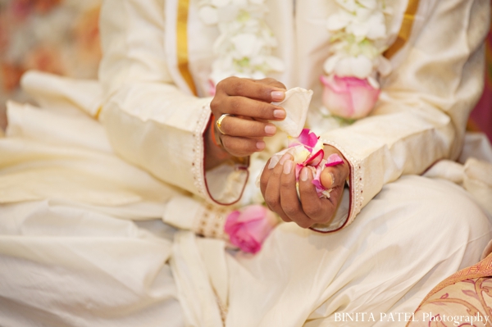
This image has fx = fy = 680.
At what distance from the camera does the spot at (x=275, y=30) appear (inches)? That's 34.6 in.
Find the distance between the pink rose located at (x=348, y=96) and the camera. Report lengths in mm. Somewhere near 825 mm.
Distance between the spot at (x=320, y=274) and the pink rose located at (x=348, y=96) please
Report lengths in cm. Close to 23.3 cm.
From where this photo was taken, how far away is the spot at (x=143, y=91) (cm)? I'd estimate 85.4 cm.
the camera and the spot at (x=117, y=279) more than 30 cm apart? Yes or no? Yes
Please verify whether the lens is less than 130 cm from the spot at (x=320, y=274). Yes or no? Yes
